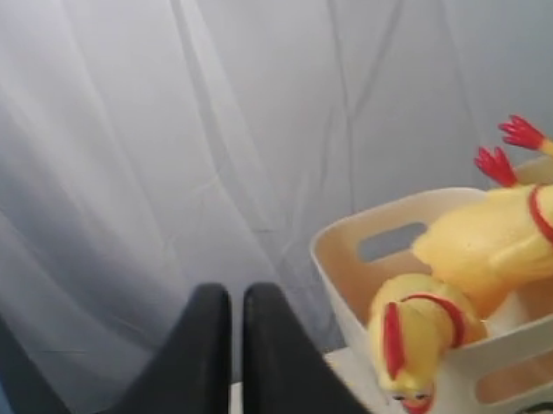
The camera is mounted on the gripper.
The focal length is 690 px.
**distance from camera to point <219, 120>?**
79.5cm.

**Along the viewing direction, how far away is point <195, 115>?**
79.0cm.

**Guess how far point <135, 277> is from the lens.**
89.0cm.

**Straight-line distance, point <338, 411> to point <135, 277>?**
83.4cm.

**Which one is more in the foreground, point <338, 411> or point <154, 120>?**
Point <338, 411>.

